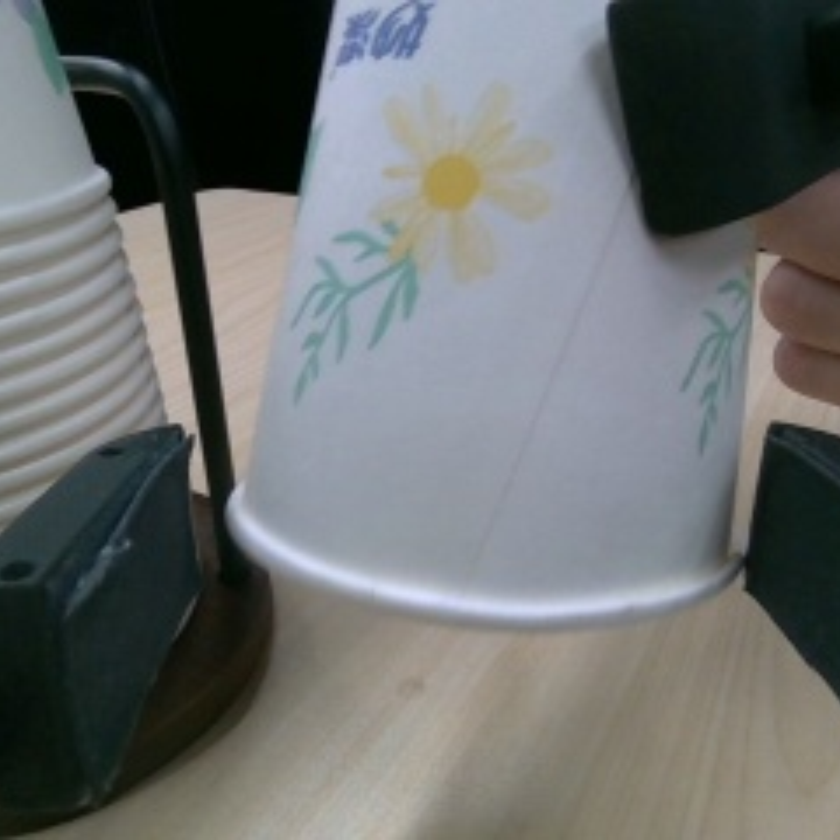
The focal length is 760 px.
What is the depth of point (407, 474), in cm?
8.5
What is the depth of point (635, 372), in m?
0.082
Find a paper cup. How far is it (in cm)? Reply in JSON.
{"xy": [491, 484], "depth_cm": 8.3}
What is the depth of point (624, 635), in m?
0.186
